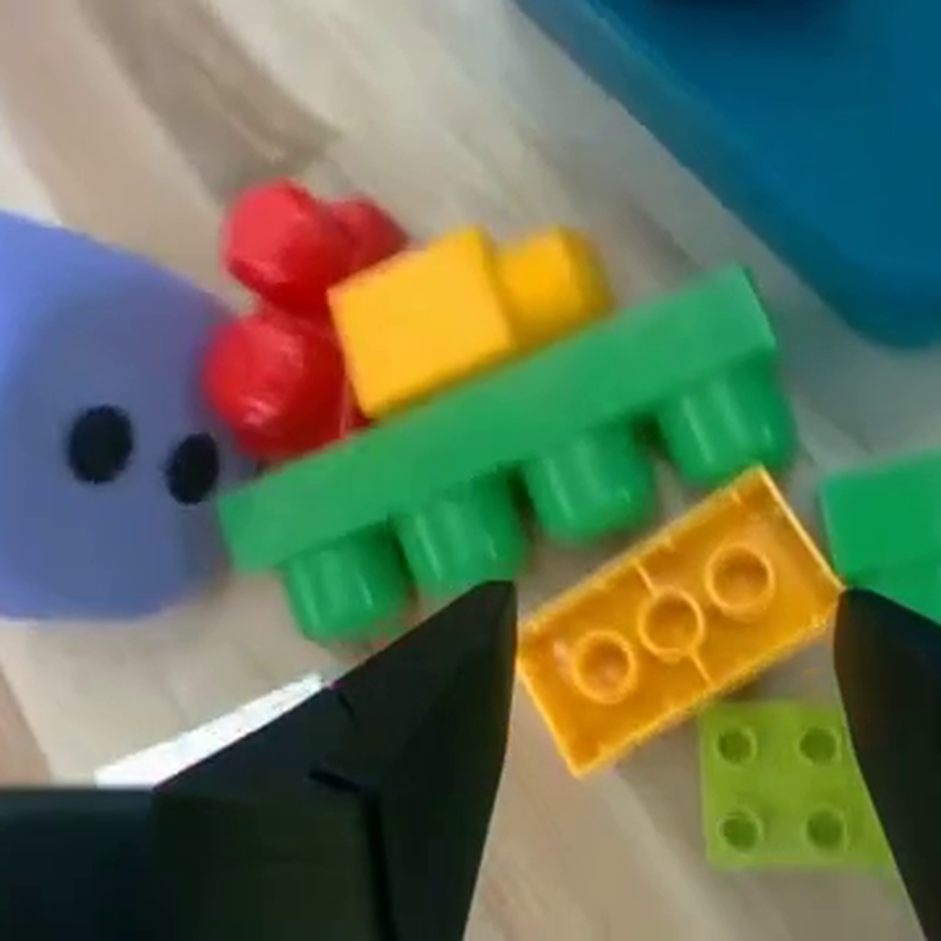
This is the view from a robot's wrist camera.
To find the long green brick @ (691,335) in a copy of this photo flipped top-to-bottom, should you look on the left or right? Answer: right
Which way, left or right, should you tell someone standing in front of the camera and facing it to turn so the long green brick @ (691,335) is straight ahead? Answer: left
Suppose the picture is drawn on a screen starting at its bottom row. Which shows up first, the long green brick @ (691,335) or the orange brick @ (709,602)? Answer: the orange brick
If you swept your eyes up from the bottom edge of the picture, which of the orange brick @ (709,602) or the long green brick @ (691,335) would you come to first? Answer: the orange brick
